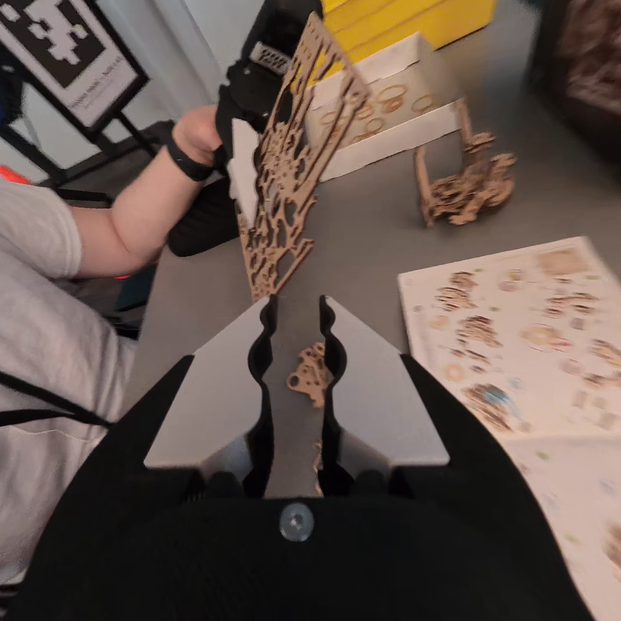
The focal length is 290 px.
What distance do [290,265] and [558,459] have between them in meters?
0.29

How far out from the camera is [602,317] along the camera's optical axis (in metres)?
0.20

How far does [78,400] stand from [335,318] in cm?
38.5

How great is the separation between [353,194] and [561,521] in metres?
0.34

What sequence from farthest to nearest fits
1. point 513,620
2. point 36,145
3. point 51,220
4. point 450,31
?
point 36,145 > point 450,31 > point 51,220 > point 513,620

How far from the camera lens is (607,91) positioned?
9.55 inches

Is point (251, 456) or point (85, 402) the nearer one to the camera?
point (251, 456)

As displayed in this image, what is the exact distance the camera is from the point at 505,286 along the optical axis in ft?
0.79

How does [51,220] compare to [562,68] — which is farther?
[51,220]

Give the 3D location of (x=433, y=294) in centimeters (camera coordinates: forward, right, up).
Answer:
(26.0, 10.7, 1.3)

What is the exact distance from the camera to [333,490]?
0.708 feet

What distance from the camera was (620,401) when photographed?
177 millimetres

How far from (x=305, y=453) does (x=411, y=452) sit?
194 millimetres

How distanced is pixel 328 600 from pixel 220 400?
0.05 meters

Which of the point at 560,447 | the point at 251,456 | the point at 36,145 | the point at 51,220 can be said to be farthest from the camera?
the point at 36,145

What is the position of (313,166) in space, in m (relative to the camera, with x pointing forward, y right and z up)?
(0.212, 0.002, 0.103)

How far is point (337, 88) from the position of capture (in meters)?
0.46

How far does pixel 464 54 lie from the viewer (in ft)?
1.35

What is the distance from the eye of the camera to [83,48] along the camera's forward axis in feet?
2.19

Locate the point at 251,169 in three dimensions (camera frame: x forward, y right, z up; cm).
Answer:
(28.3, -5.8, 13.5)

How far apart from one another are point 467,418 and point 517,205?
281 mm

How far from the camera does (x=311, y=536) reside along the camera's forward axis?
4.8cm
